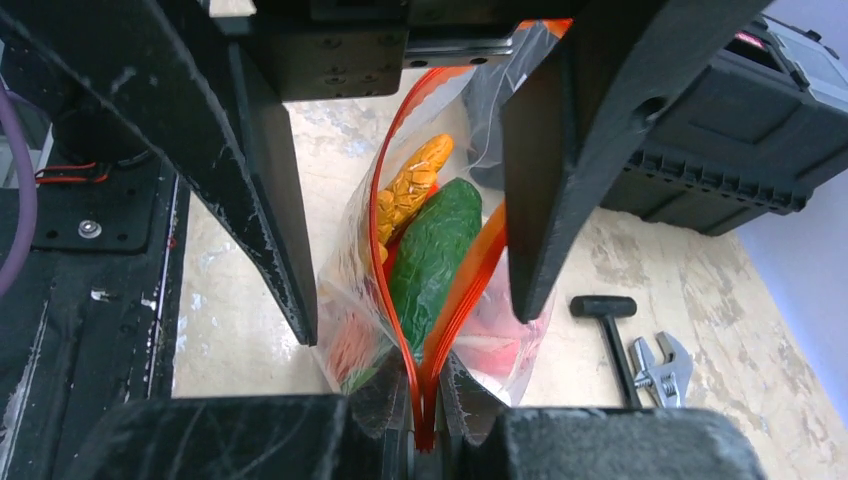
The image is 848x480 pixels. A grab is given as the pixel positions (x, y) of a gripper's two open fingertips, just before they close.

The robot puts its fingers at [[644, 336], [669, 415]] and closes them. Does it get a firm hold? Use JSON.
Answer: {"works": true}

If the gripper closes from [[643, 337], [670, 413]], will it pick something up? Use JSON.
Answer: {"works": true}

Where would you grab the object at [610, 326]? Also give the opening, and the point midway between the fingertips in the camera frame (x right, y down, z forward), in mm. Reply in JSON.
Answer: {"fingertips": [[640, 329], [667, 412]], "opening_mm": 85, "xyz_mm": [227, 127, 441]}

